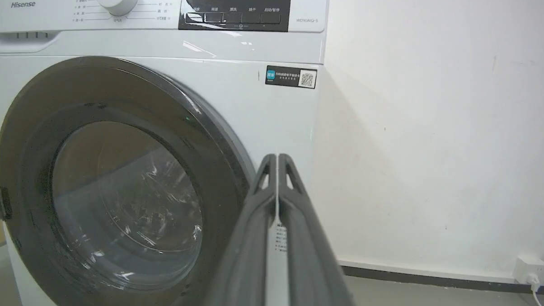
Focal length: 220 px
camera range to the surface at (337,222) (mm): 866
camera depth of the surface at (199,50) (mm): 310
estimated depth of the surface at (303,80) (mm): 290
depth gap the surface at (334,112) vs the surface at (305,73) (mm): 505
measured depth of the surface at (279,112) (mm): 301
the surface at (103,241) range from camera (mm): 442
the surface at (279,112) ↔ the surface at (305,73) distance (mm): 62
